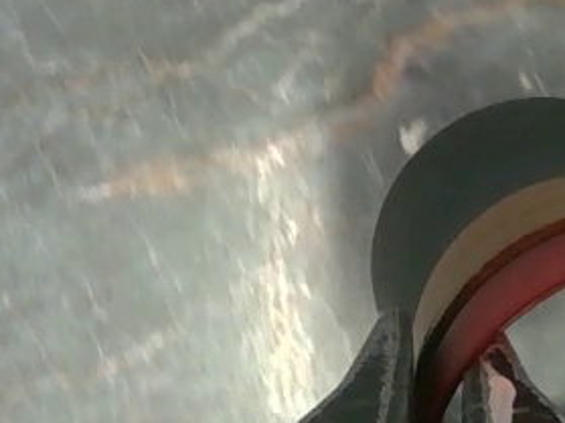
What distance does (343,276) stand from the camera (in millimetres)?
275

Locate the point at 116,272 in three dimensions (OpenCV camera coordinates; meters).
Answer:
(-0.049, 0.019, 0.281)

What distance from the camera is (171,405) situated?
28.6cm

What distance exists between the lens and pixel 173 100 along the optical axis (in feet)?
0.89

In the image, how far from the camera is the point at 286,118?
10.59 inches

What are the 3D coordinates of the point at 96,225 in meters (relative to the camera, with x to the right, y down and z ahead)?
(-0.054, 0.004, 0.280)

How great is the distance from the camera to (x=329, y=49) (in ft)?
0.87

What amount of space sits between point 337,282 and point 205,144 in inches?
2.28

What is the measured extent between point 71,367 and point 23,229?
45 mm

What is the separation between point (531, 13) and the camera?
25.7 centimetres

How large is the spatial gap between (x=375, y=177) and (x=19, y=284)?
0.11m

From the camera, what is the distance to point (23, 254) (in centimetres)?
28.3

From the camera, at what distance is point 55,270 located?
28.3 centimetres

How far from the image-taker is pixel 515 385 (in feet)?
0.34

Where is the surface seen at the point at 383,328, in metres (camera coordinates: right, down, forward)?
(0.016, 0.018, 0.134)

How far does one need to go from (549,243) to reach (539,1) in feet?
0.48
